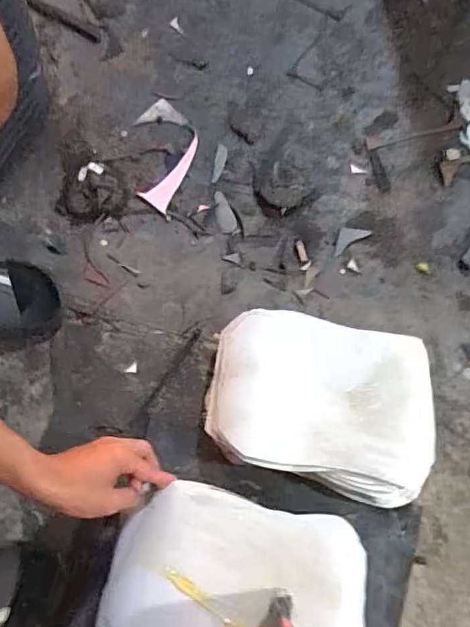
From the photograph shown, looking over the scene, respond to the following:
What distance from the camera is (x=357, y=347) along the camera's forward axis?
2.012ft

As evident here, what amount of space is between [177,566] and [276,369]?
238mm

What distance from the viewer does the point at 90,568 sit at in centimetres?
55.9

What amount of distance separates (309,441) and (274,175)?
460 millimetres

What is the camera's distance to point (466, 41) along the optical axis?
95.0 centimetres

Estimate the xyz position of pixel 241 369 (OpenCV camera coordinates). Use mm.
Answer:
(6, 67, 592)

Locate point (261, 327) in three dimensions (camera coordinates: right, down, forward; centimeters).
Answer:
(3.1, 1.8, 61.3)

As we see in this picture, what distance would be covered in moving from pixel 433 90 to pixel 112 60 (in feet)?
1.878

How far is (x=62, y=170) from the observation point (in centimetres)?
80.2

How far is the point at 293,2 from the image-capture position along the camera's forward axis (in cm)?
98.8

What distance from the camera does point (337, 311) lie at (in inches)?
29.43

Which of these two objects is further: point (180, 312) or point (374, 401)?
point (180, 312)

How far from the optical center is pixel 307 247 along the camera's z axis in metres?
0.788

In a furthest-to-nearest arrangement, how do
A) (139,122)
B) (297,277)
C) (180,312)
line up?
1. (139,122)
2. (297,277)
3. (180,312)

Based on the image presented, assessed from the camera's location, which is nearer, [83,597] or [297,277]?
[83,597]

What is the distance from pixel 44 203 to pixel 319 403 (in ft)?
1.705

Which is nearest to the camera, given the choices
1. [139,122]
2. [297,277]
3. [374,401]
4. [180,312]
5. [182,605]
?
[182,605]

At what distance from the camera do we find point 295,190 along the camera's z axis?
0.818 m

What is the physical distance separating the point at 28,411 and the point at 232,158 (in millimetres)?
511

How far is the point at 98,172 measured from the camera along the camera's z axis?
2.574 feet

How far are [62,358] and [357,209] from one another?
511 mm

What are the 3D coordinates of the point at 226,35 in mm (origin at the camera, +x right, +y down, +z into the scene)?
(-19, -499, 919)
